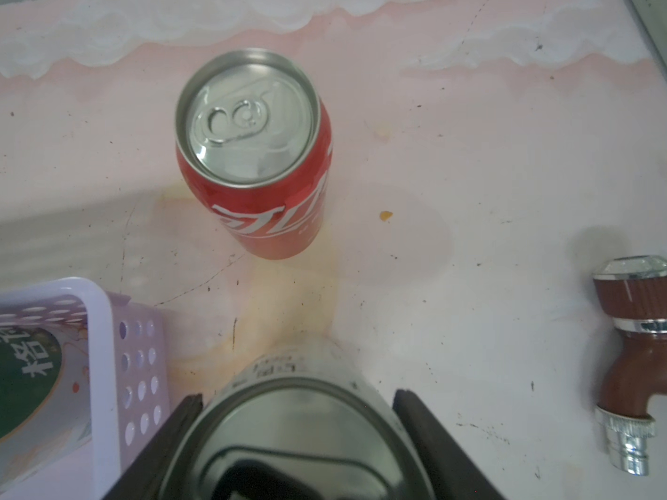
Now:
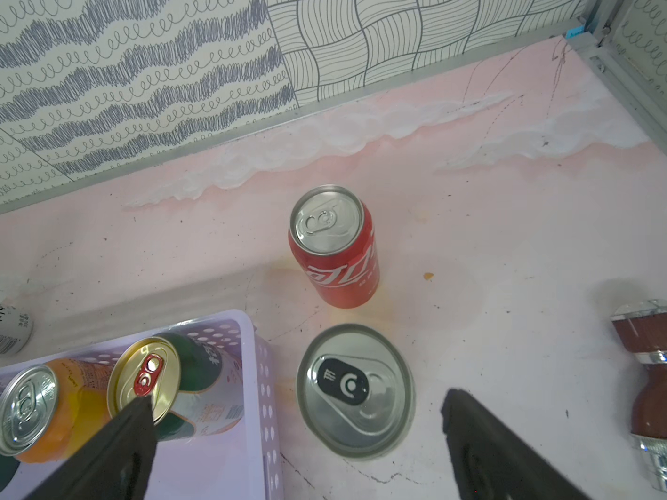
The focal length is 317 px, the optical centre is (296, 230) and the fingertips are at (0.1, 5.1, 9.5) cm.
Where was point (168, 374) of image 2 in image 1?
out of view
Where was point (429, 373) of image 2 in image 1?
[380, 344]
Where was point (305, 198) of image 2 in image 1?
[208, 74]
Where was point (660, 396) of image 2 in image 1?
[639, 368]
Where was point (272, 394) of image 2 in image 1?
[161, 387]
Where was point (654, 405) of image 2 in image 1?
[631, 378]
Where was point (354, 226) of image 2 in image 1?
[301, 135]
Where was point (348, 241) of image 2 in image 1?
[288, 164]
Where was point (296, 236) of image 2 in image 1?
[190, 149]
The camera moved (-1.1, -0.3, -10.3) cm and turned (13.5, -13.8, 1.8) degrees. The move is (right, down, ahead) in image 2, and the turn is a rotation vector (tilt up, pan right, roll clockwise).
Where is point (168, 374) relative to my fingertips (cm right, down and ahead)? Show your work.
In image 1: out of view, so can't triangulate
Depth ≈ 20.6 cm
Right of the camera ≈ -8.3 cm
Down from the camera ≈ 8.8 cm
Offset = (right, down, depth) - fingertips = (-8.3, 8.8, 20.6) - (0.1, 5.1, 9.5) = (-8.4, 3.7, 11.1) cm
Between the fingers? no
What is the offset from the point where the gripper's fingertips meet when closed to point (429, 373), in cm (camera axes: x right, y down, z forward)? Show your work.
In image 1: (380, 344)
Lens distortion: small
With the camera's turn undone = (380, 344) rotated by (-13.5, 13.8, -1.8) degrees = (494, 453)
Shift in y = 453 - 373 = 80 px
Pixels from centre = 453 - 230 = 223 px
Depth = (focal length × move down - pixels from centre × move ahead) / shift = (317 × (-0.3) - 223 × (-10.3)) / 80 = (-95.1 - (-2296.9)) / 80 = 2201.8 / 80 = 27.5 cm
Right of the camera ≈ 11.6 cm
Down from the camera ≈ 11.6 cm
Offset = (right, down, depth) - fingertips = (11.6, 11.6, 27.5) - (0.1, 5.1, 9.5) = (11.5, 6.5, 18.0) cm
Between the fingers? no
